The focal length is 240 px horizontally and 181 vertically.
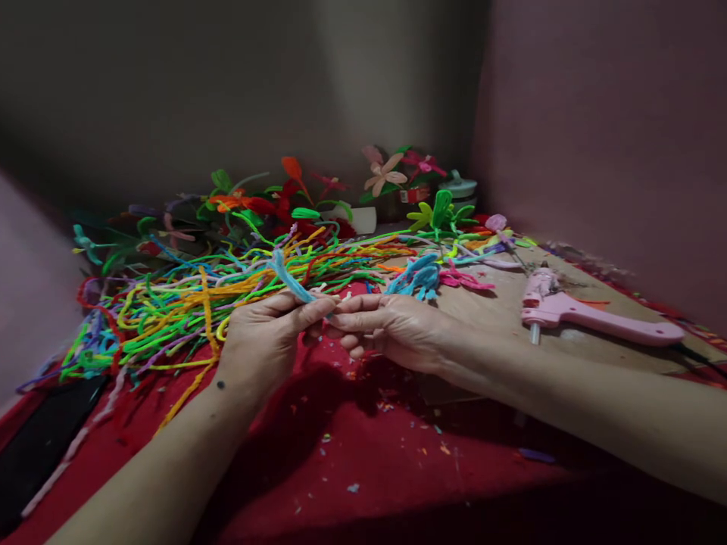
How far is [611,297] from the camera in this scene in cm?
29.7

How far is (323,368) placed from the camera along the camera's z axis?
26.1 cm

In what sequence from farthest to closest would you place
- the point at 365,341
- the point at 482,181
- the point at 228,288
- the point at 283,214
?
the point at 482,181 > the point at 283,214 > the point at 228,288 > the point at 365,341

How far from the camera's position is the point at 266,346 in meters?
0.163

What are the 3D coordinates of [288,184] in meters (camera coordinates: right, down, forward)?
(-0.142, -0.219, 0.439)

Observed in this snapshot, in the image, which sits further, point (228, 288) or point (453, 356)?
point (228, 288)

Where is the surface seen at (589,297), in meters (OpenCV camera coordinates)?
(0.256, 0.038, 0.299)

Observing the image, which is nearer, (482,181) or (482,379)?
(482,379)

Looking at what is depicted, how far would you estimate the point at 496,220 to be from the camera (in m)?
0.426

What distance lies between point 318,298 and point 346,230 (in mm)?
344

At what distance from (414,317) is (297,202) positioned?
427mm

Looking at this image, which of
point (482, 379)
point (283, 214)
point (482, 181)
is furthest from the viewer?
point (482, 181)

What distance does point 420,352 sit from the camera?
7.34 inches

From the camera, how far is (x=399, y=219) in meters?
0.561

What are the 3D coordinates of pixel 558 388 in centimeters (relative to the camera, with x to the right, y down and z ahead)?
(11.9, 9.5, 16.1)

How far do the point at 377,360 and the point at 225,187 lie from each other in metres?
0.449

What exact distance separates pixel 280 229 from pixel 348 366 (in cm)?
32.7

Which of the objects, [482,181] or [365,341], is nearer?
[365,341]

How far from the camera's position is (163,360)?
0.294 metres

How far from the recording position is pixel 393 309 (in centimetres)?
20.3

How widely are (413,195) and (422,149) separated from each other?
0.473 ft

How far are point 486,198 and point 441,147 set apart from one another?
0.575ft

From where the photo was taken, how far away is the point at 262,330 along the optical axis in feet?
0.556
